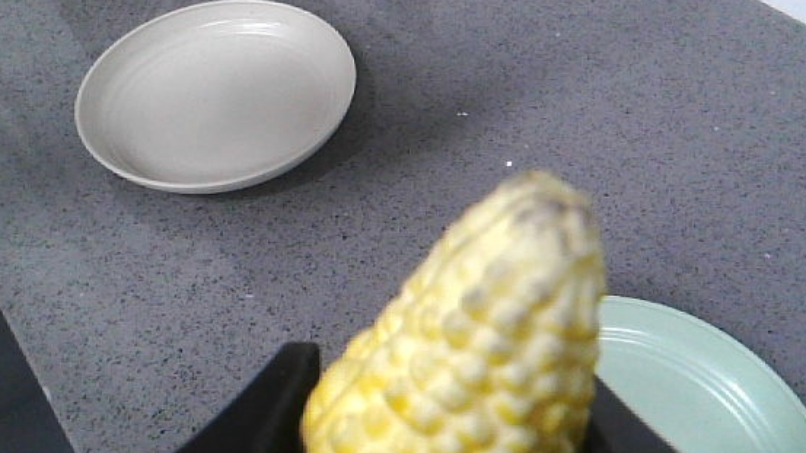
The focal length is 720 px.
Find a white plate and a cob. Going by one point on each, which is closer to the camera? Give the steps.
White plate: at (217, 93), depth ≈ 54.2 cm
Cob: at (445, 424), depth ≈ 7.7 cm
Comparison: 7.7 < 54.2
Answer: cob
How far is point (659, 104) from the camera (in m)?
0.526
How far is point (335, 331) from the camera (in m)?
0.418
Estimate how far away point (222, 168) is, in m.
0.492
